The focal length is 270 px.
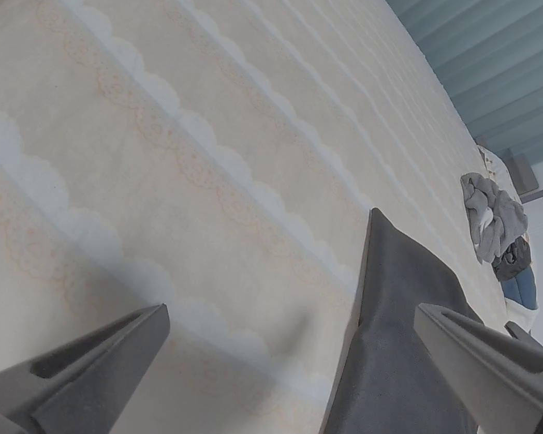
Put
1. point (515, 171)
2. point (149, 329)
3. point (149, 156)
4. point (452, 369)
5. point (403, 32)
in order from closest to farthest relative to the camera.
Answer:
point (452, 369)
point (149, 329)
point (149, 156)
point (403, 32)
point (515, 171)

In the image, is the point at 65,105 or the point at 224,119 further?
the point at 224,119

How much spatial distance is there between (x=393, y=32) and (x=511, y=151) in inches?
56.15

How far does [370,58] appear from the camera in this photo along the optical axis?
37.3 centimetres

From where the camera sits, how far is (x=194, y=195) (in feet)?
0.435

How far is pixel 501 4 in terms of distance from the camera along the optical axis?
2.642ft

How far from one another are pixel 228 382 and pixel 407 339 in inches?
5.66

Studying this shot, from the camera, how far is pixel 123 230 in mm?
106

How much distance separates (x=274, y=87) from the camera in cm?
19.6

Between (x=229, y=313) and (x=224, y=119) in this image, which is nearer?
(x=229, y=313)

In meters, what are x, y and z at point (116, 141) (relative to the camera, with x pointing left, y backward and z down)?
(0.072, -0.112, -0.033)

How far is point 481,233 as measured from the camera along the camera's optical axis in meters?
0.477

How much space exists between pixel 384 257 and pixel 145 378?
176mm

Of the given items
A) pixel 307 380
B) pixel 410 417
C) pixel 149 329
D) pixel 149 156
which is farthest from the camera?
pixel 410 417

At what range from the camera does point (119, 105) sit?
0.116 metres

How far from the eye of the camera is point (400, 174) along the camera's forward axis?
303mm

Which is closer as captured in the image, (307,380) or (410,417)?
(307,380)

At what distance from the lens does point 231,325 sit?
126 mm

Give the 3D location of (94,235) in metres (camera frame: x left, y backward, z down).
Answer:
(0.071, -0.098, 0.009)

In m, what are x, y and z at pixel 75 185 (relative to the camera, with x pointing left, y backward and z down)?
(0.081, -0.097, -0.011)

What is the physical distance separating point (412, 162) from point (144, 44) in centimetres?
35.2

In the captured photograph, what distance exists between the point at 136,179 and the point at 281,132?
0.109 m

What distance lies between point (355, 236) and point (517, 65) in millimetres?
1699
